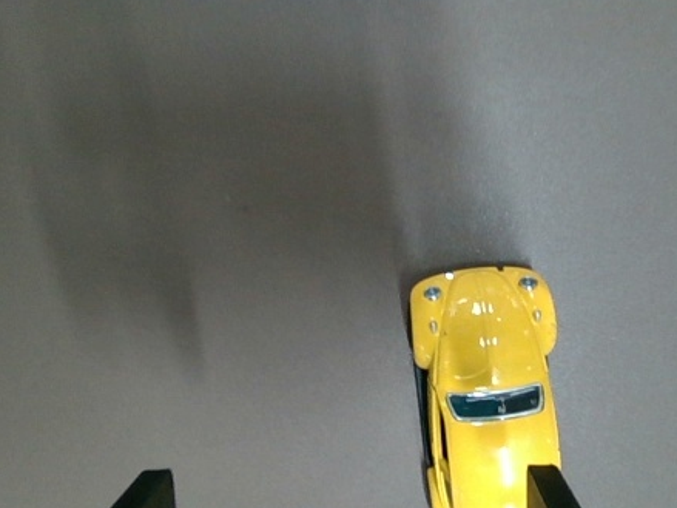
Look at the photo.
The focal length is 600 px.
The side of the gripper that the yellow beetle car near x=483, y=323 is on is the right.
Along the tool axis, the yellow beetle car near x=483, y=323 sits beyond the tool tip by 0.017 m.
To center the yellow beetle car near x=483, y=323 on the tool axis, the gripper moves 0.038 m right and 0.038 m up.
